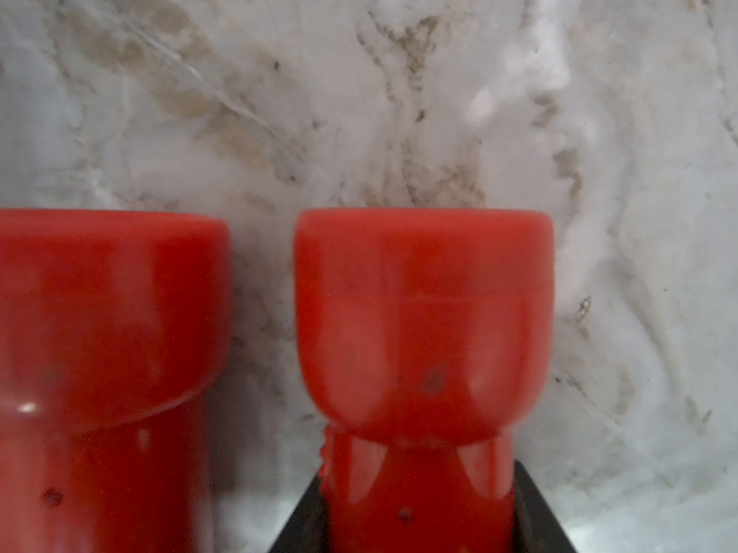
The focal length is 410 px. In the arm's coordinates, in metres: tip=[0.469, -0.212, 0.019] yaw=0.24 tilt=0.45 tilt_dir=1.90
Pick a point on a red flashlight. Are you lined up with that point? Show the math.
Red flashlight: at (409, 525)
Where the gripper would land: (417, 485)
Error right in the picture ≈ 0.001 m
Error up in the picture ≈ 0.011 m, ignoring height (the point only appears below the landing spot because of the viewpoint)
Picture right, in the arm's axes = (cos(yaw), sin(yaw)) = (cos(0.24), sin(0.24)) = (0.971, 0.238)
Picture up, in the arm's axes = (-sin(yaw), cos(yaw)) = (-0.238, 0.971)
Move = error right × picture right + error up × picture up = 0.001 × (0.971, 0.238) + 0.011 × (-0.238, 0.971) = (-0.002, 0.011) m
Target = tip + move = (0.469, -0.212) + (-0.002, 0.011) = (0.467, -0.201) m
Distance to move = √((-0.002)² + 0.011²) = 0.011 m
Lined up (within 0.02 m)? 0.011 < 0.02, so yes
